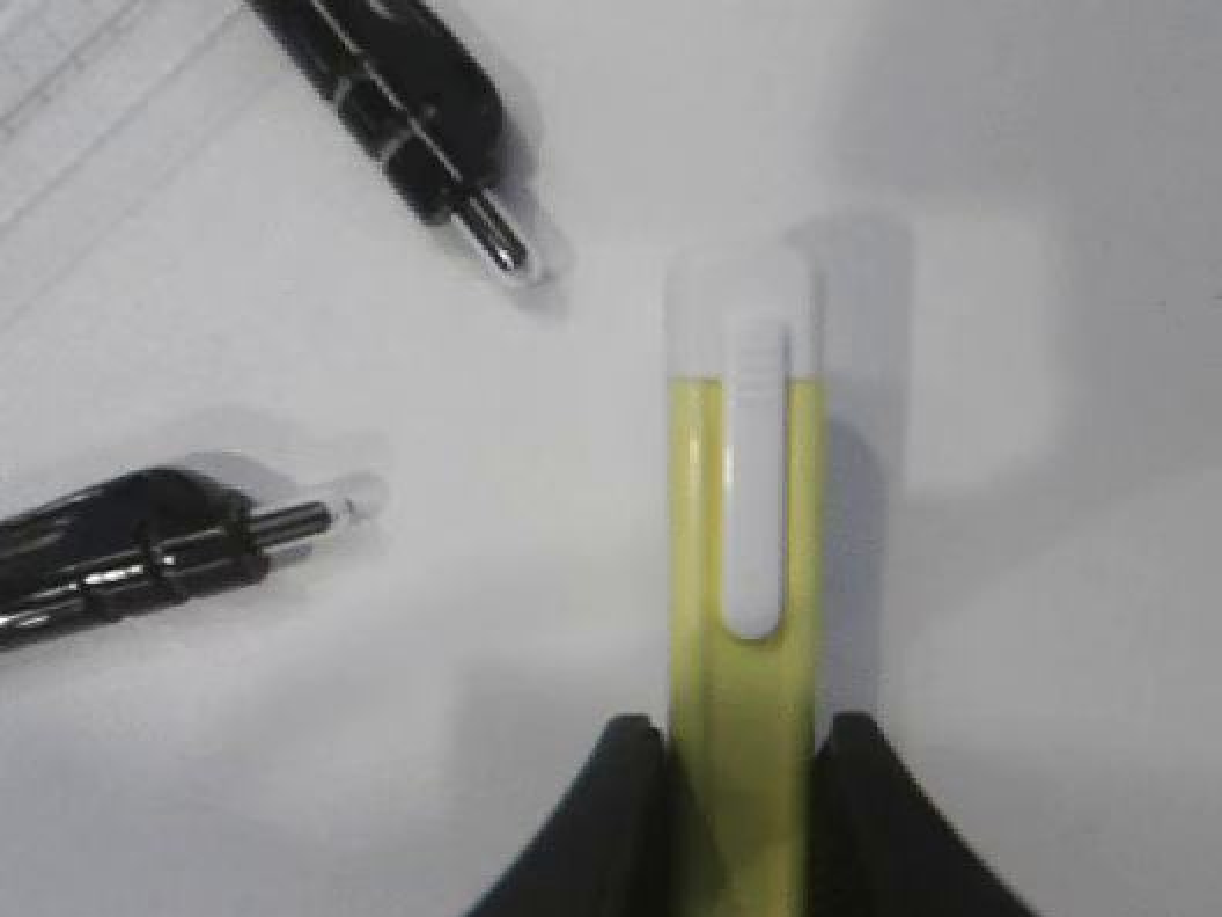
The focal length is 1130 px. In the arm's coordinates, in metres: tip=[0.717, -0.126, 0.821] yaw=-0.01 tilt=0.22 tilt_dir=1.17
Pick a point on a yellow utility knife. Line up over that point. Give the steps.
Yellow utility knife: pixel (741, 767)
Spot straight below the gripper: (734, 751)
Offset right in the image ≈ -0.001 m
Offset up in the image ≈ 0.003 m
Image right, in the arm's axes = (cos(yaw), sin(yaw)) = (cos(-0.01), sin(-0.01)) = (1.000, -0.010)
Image up, in the arm's axes = (-sin(yaw), cos(yaw)) = (0.010, 1.000)
Move = offset right × image right + offset up × image up = -0.001 × (1.000, -0.010) + 0.003 × (0.010, 1.000) = (-0.001, 0.003) m
Goal = tip + move = (0.717, -0.126) + (-0.001, 0.003) = (0.716, -0.123) m
Length of the move = √((-0.001)² + 0.003²) = 0.003 m
Lined up before moving (within 0.02 m)? 0.003 < 0.02, so yes
